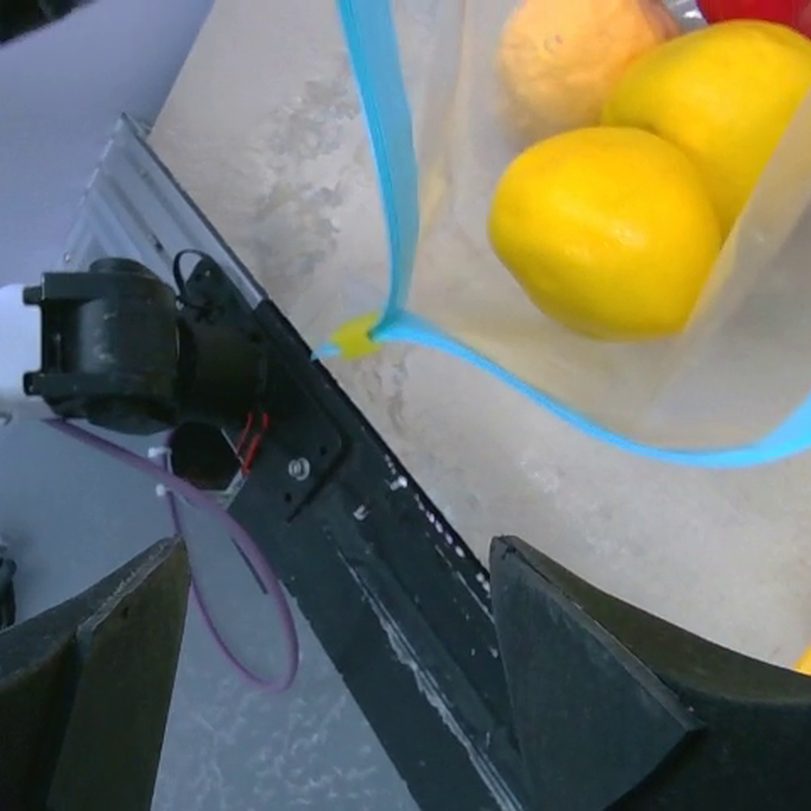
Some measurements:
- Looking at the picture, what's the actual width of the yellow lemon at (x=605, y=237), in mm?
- ~75 millimeters
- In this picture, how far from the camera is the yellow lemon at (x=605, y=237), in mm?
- ~233 millimeters
